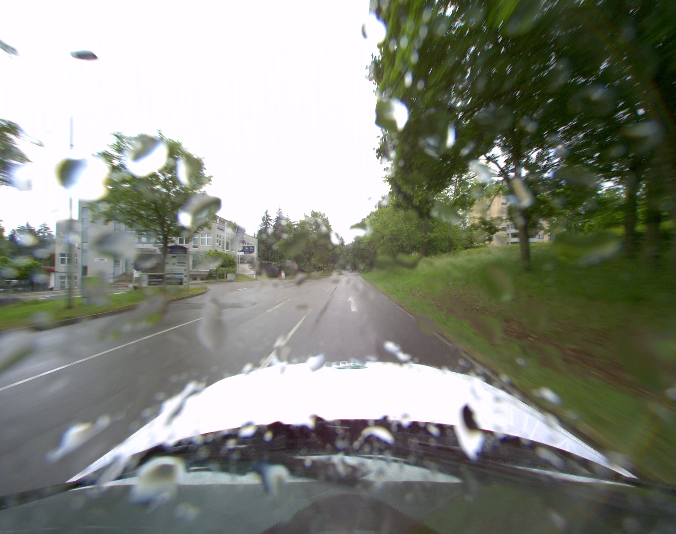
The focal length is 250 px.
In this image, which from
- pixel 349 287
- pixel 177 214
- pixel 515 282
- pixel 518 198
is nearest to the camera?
pixel 515 282

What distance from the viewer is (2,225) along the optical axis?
23960 mm

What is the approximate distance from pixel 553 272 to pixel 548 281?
1.45m

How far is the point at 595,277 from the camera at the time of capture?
22.9 ft

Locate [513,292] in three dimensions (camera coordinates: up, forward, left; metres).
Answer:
(-0.92, 8.65, -5.83)

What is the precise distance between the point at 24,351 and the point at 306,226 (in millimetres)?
38095

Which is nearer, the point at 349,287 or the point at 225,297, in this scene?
the point at 225,297

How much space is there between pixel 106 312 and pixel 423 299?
474 inches

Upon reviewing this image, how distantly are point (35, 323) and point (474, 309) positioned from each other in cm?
1302

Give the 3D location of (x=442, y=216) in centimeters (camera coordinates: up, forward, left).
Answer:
(574, 2982, -1175)

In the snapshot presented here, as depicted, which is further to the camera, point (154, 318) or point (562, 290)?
point (154, 318)

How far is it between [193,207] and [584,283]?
15769 millimetres

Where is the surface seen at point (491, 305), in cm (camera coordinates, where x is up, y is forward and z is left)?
(-132, 849, -500)

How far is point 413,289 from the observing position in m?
16.1

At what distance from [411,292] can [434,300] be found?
334cm

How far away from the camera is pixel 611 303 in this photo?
216 inches

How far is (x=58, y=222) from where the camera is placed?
1615 inches

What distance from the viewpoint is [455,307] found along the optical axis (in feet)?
33.0

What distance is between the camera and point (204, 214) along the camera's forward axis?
44.8 feet

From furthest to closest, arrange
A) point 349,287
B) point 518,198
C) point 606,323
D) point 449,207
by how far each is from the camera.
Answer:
point 349,287 > point 449,207 > point 518,198 > point 606,323

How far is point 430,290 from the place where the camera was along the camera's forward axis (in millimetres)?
14096

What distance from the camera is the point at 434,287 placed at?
14122mm

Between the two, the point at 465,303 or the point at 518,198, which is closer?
the point at 465,303
